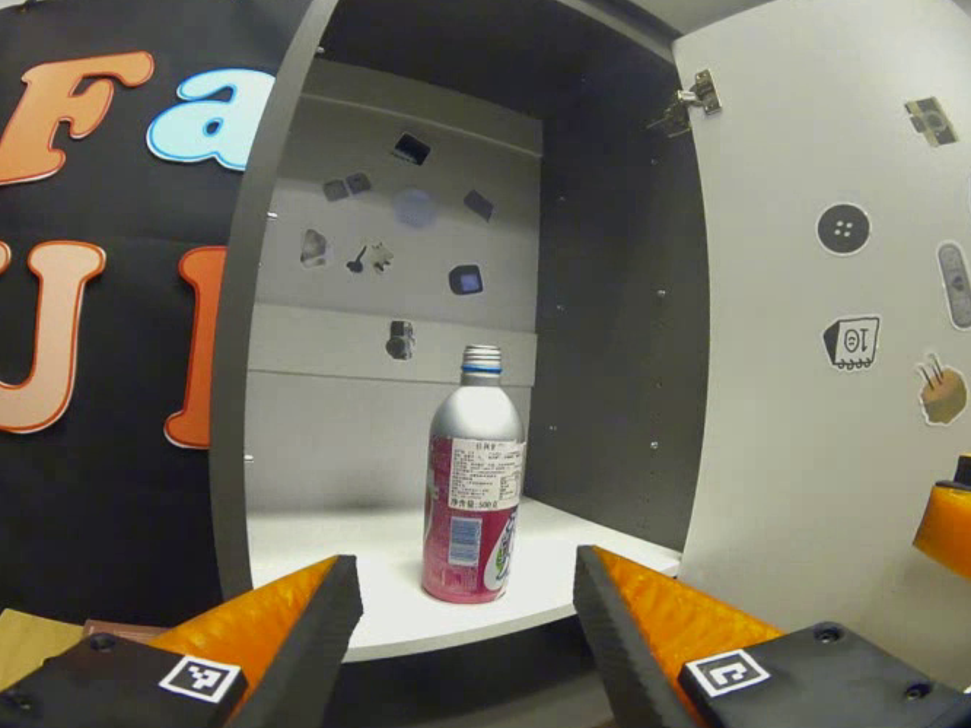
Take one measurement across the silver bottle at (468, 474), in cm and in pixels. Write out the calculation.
Real span: about 6.1 cm
Edge pixels: (428, 471), (522, 478)
Span in the image = sqrt((522 - 428)^2 + (478 - 471)^2) = 94 px
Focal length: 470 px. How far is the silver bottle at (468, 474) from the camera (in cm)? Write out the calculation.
Distance = focal length * real span / span in the image = 470 * 6.1 / 94 = 30.5 cm
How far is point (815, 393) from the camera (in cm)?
26.2
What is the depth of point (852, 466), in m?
0.225
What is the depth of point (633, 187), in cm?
46.6
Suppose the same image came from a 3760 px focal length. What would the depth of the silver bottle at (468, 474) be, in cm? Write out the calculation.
Distance = focal length * real span / span in the image = 3760 * 6.1 / 94 = 244.0 cm
